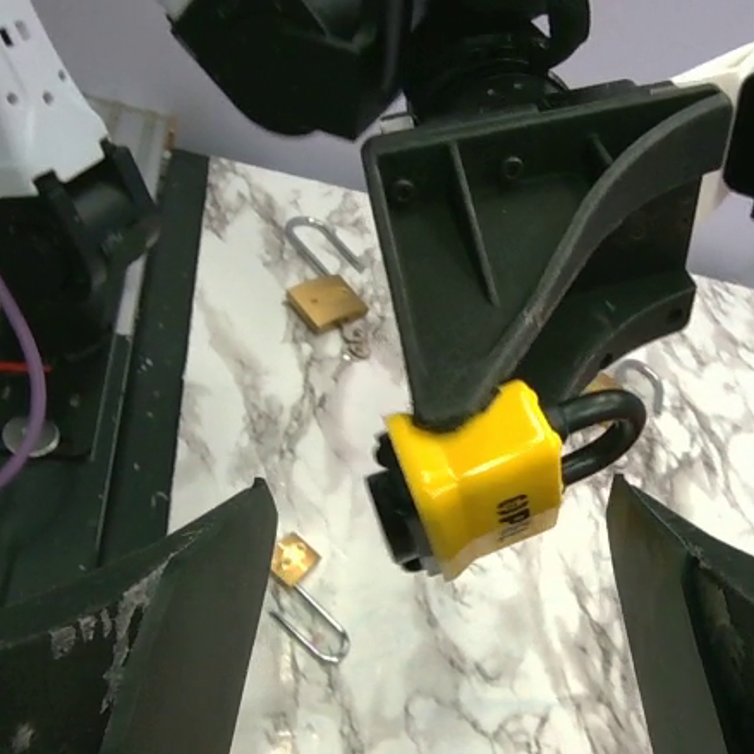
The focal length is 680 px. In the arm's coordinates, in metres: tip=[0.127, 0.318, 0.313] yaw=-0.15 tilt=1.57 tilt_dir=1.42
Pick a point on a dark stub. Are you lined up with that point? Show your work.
Dark stub: at (399, 514)
Where the gripper would land if it went straight down: (438, 505)
Error right in the picture ≈ -0.007 m
Error up in the picture ≈ 0.000 m
Picture right, in the arm's axes = (cos(yaw), sin(yaw)) = (cos(-0.15), sin(-0.15)) = (0.989, -0.149)
Picture up, in the arm's axes = (-sin(yaw), cos(yaw)) = (0.149, 0.989)
Move = error right × picture right + error up × picture up = -0.007 × (0.989, -0.149) + 0.000 × (0.149, 0.989) = (-0.007, 0.001) m
Goal = tip + move = (0.127, 0.318) + (-0.007, 0.001) = (0.120, 0.319) m
Length of the move = √((-0.007)² + 0.001²) = 0.007 m
Lined up (within 0.02 m)? 0.007 < 0.02, so yes
